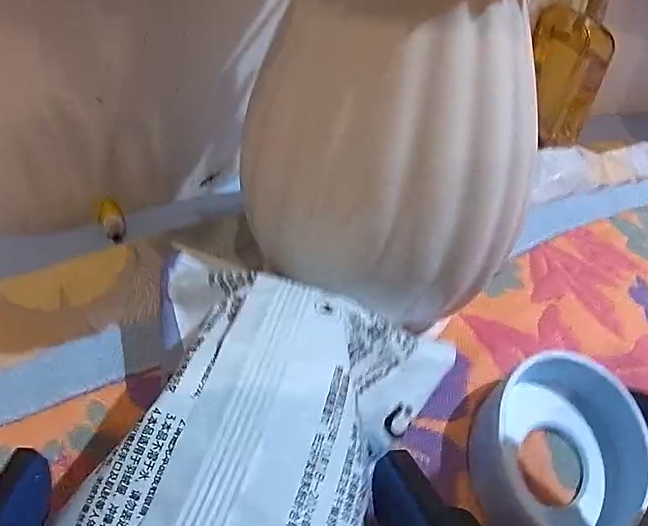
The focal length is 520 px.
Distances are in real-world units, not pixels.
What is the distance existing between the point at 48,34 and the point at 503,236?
16.7 cm

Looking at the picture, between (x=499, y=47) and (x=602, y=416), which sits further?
(x=602, y=416)

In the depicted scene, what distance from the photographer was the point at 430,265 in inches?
5.43

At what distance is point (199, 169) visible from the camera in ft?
0.783

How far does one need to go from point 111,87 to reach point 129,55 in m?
0.015

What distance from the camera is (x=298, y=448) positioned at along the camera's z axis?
90mm

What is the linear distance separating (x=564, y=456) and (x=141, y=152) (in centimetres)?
20.6

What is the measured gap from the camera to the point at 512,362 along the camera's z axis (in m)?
0.176

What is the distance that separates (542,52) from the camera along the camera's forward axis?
298mm

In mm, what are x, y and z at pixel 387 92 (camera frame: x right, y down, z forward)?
(16, -38, 113)

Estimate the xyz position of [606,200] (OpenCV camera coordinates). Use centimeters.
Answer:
(17.1, -4.0, 27.8)

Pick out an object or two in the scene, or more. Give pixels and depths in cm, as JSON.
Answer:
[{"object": "white printed packet", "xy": [232, 516], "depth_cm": 7.5}, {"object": "white ribbed ceramic vase", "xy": [392, 152], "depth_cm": 11.9}]

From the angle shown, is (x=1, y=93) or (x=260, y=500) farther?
(x=1, y=93)

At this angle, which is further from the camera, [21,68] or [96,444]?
[21,68]

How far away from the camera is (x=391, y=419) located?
0.442 ft

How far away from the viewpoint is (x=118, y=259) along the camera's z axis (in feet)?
0.613

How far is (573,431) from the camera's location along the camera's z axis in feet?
0.516

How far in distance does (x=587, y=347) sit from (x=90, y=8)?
0.747 feet
